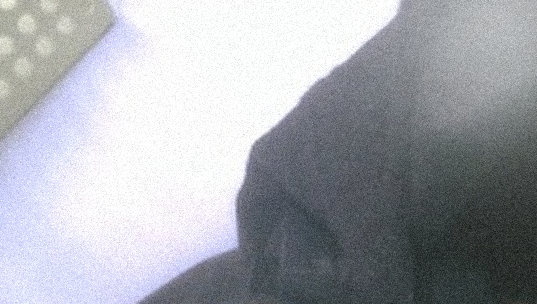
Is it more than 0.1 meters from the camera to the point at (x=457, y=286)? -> No
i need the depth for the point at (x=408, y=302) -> 0.075 meters
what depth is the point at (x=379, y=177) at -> 0.084 meters
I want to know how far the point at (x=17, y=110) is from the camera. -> 0.297 meters
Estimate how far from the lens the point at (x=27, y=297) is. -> 0.247 meters
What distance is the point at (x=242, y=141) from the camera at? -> 0.265 meters
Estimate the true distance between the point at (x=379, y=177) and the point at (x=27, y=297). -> 0.211 meters
